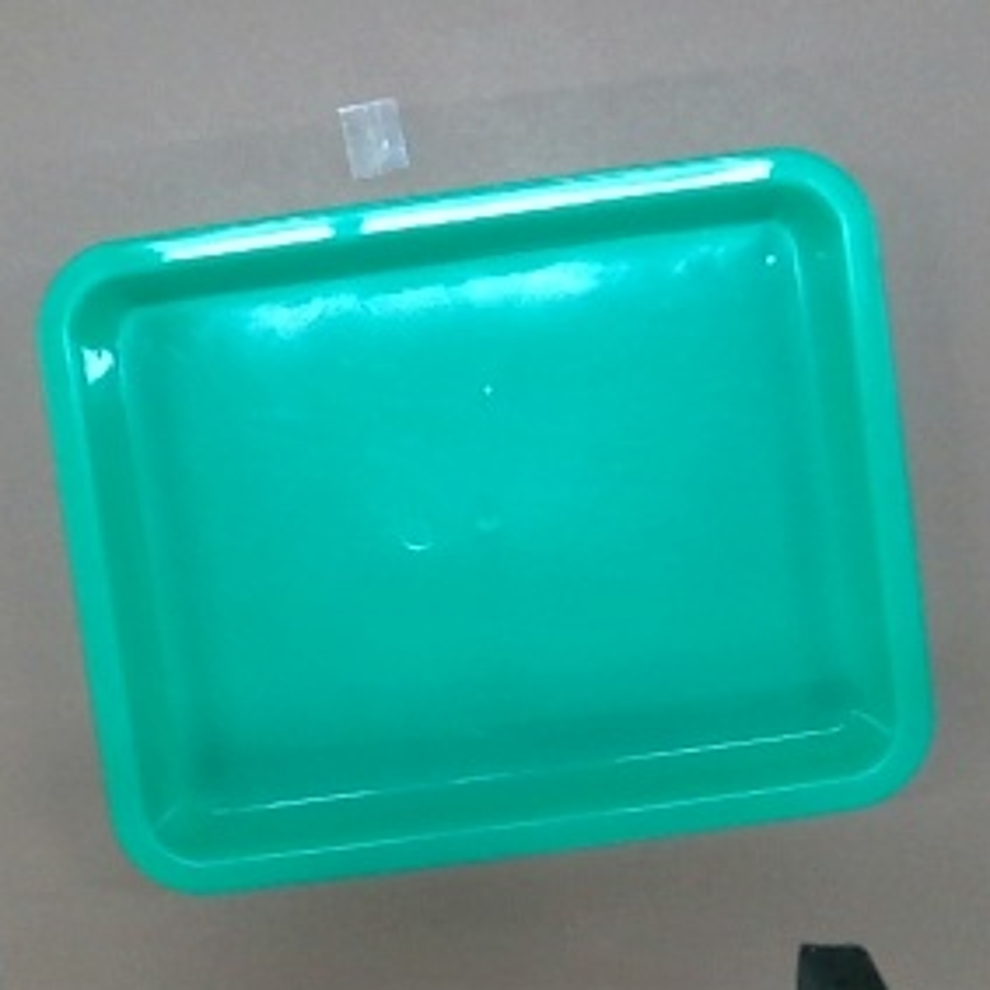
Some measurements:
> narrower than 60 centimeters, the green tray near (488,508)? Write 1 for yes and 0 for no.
1
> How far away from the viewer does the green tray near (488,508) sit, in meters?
approximately 0.572 meters
